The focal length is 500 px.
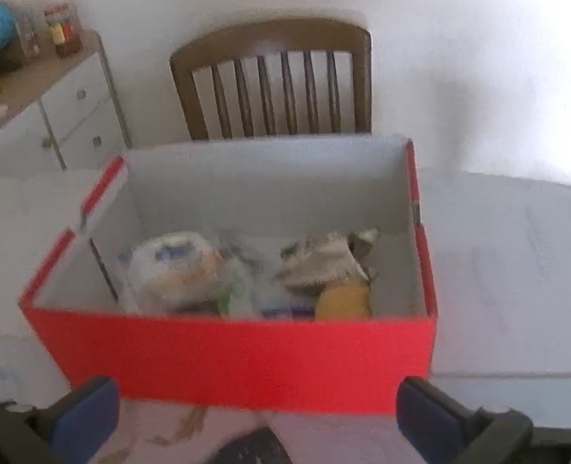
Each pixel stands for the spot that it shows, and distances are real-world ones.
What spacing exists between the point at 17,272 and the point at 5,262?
0.114 feet

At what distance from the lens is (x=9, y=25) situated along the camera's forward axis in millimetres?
1122

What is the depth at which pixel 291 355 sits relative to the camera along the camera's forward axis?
305mm

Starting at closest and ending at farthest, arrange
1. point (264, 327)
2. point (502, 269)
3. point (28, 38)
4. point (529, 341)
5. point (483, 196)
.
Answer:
point (264, 327) → point (529, 341) → point (502, 269) → point (483, 196) → point (28, 38)

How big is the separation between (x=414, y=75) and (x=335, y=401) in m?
1.00

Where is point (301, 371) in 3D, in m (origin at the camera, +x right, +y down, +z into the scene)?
(0.011, 0.089, 0.317)

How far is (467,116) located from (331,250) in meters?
0.94

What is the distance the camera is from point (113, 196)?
17.92 inches

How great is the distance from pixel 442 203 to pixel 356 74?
26.00 inches

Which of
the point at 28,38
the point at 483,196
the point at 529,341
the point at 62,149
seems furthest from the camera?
the point at 28,38

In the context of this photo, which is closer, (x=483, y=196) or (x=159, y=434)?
(x=159, y=434)

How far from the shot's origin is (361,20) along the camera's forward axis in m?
1.09

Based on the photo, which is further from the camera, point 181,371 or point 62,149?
point 62,149

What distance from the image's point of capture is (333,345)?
293 millimetres

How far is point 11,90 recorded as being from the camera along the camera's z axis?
40.90 inches

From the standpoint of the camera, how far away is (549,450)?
7.9 centimetres

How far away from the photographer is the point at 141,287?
0.36 meters

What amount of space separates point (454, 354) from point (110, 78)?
119.0cm

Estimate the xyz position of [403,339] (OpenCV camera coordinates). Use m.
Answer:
(0.068, 0.061, 0.283)

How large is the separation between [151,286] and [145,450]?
12.4cm

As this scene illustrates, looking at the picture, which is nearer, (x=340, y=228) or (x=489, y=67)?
(x=340, y=228)

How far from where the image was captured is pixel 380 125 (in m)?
1.26

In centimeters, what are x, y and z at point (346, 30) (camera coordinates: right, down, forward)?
(13.7, -44.7, 105.6)
